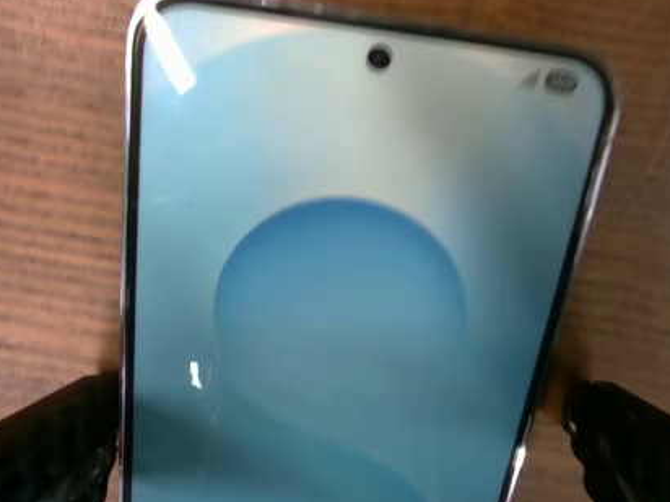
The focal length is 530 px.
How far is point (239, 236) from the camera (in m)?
0.083
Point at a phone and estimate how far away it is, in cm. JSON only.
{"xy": [369, 153], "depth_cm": 8.1}
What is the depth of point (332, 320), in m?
0.087
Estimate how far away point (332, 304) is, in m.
0.086
